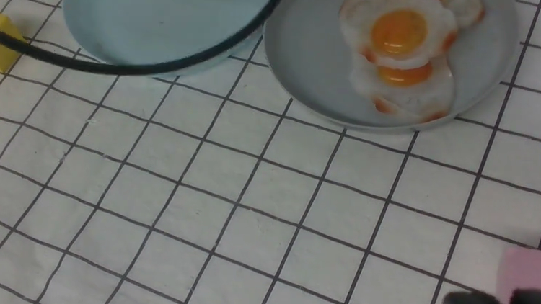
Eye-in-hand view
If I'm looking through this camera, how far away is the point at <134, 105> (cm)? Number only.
51.9
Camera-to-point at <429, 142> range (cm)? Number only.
46.9
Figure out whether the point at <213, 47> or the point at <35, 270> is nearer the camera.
point at <35, 270>
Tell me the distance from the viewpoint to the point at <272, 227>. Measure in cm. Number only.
44.8
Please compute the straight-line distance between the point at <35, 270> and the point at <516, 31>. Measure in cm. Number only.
38.4
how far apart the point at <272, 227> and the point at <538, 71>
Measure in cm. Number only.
22.5
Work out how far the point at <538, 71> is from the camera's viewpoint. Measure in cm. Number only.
49.1
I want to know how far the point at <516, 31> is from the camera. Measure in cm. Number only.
48.8
